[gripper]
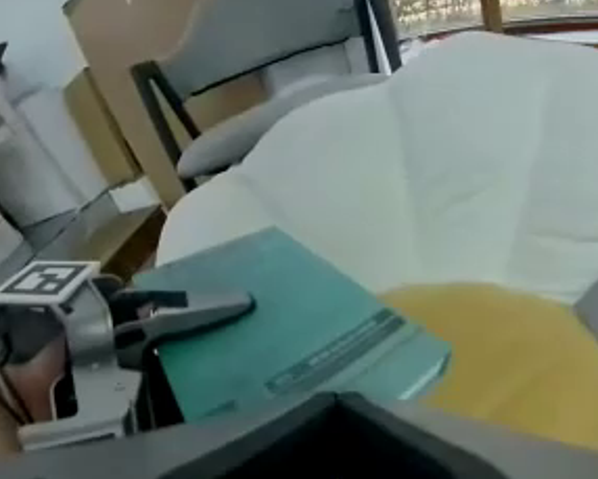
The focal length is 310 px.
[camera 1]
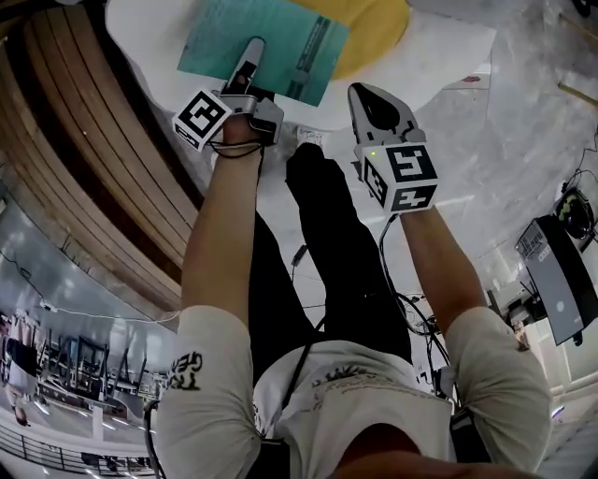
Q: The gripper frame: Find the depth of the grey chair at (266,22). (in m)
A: 0.762 meters.
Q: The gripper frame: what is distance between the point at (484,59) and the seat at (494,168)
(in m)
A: 0.169 meters.
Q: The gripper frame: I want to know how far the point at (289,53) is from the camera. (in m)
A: 0.812 meters.
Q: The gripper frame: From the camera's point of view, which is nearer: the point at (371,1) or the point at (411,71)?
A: The point at (411,71).
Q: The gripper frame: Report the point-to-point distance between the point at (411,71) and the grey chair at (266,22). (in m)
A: 0.535 meters.
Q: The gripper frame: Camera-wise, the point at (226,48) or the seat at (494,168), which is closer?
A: The seat at (494,168).
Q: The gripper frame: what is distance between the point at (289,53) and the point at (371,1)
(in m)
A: 0.318 meters.
